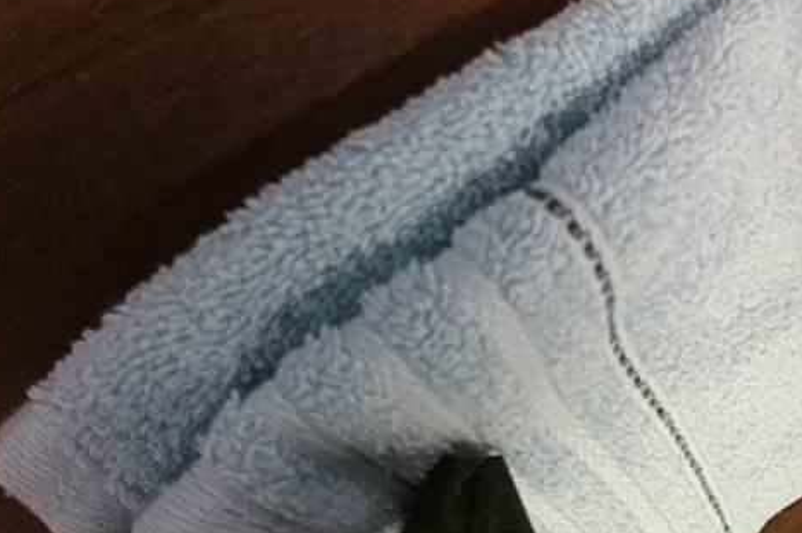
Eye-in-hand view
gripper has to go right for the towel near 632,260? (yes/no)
yes
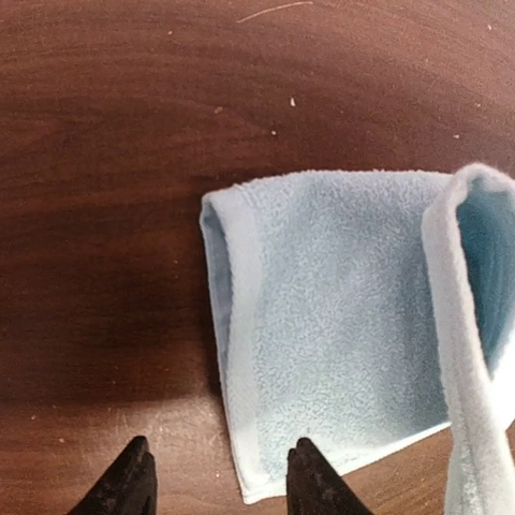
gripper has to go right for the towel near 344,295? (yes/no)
yes
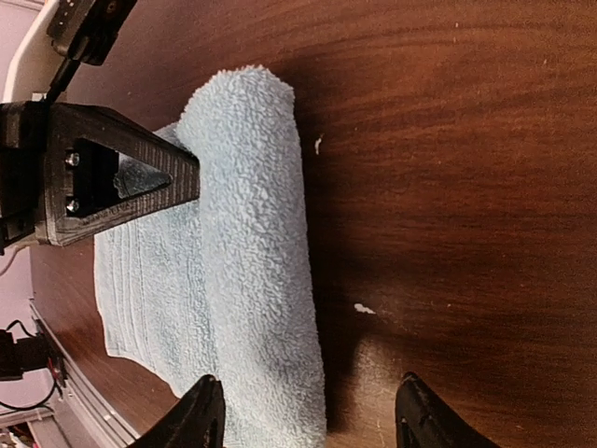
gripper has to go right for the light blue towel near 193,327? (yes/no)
no
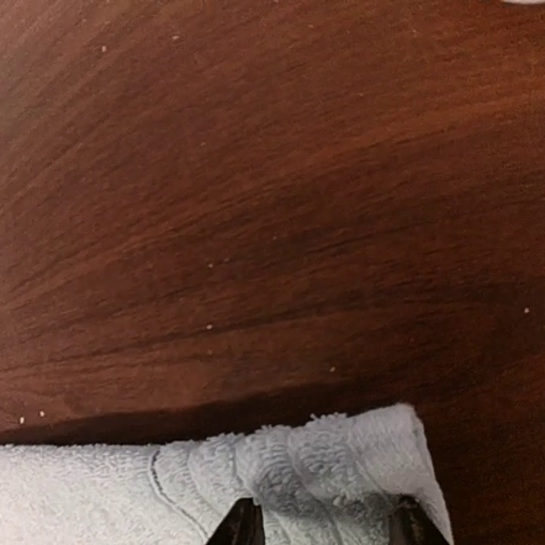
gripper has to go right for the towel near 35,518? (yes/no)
no
